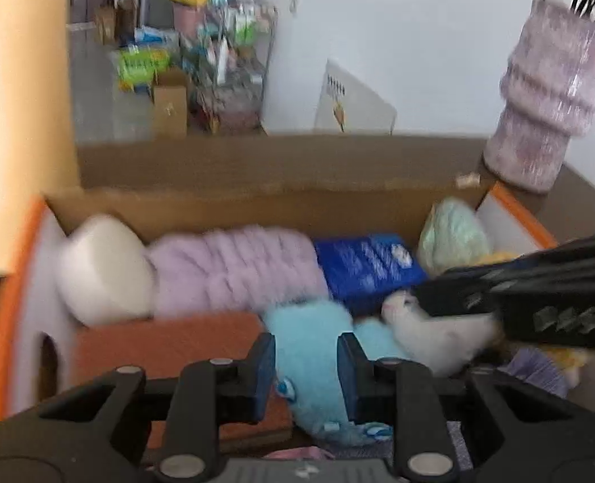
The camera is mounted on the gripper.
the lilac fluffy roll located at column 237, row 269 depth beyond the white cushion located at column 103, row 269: 3.6cm
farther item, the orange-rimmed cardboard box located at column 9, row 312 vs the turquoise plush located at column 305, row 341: the turquoise plush
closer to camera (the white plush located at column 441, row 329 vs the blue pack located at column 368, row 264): the white plush
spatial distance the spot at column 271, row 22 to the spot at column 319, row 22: 41.0cm
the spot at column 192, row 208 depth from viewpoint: 24.4cm
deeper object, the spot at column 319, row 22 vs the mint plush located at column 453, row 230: the spot at column 319, row 22
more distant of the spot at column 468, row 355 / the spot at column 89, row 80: the spot at column 89, row 80
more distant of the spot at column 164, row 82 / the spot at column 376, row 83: the spot at column 164, row 82
